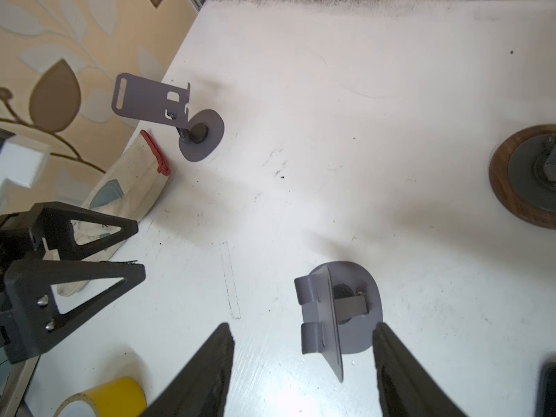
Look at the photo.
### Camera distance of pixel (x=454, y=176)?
0.222m

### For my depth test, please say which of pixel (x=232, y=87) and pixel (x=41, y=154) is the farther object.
Pixel (x=232, y=87)

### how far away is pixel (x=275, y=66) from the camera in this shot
0.359m

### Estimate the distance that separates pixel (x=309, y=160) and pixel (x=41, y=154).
0.242m

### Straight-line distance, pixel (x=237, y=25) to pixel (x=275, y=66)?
0.140m

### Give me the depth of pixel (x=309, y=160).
0.296m

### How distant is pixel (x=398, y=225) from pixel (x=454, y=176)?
0.074m

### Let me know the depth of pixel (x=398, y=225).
0.234m

